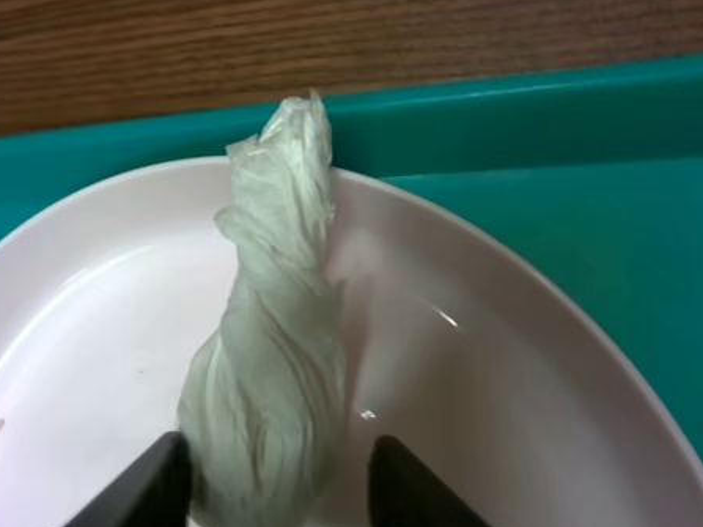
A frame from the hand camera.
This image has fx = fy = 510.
Which way is the teal tray seen at (612, 165) from the hand, and how far along each of the hand's axes?
A. left: 0.072 m, up: 0.047 m and forward: 0.038 m B. right: 0.072 m, up: 0.047 m and forward: 0.038 m C. right: 0.072 m, down: 0.047 m and forward: 0.038 m D. left: 0.072 m, down: 0.047 m and forward: 0.038 m
B
Find the left/right offset of the plate seen at (35, 392) relative to the tips of the gripper.
A. left: 0.063 m B. right: 0.063 m
A
how far do I still have to push forward to be even with the plate seen at (35, 392)
A. 0.035 m B. 0.017 m
A
